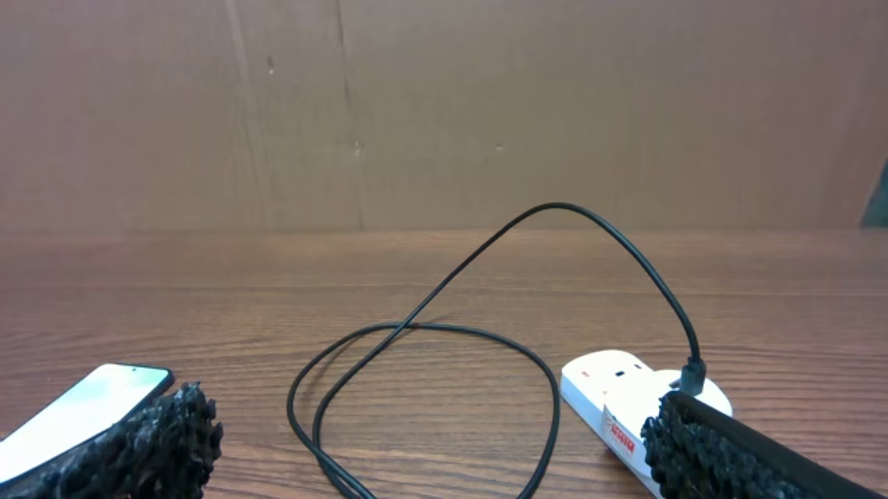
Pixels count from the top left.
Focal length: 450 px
[INFO] the socket near 619,395 distance from fingertips: 21.7 centimetres
[INFO] side shift to align with the phone near 90,402: left by 27.3 centimetres
[INFO] fingertip advance needed to reach the phone near 90,402: 19.2 centimetres
